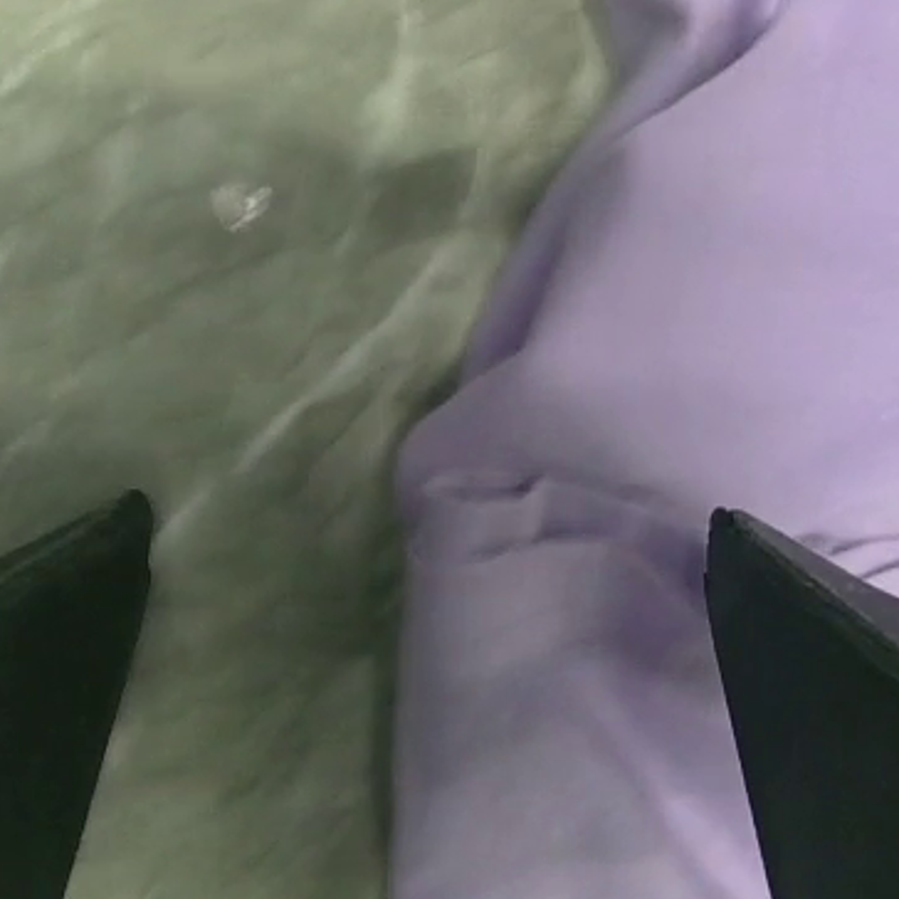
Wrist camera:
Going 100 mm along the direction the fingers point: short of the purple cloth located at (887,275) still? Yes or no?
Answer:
no
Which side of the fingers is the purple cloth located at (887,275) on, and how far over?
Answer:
0.093 m right
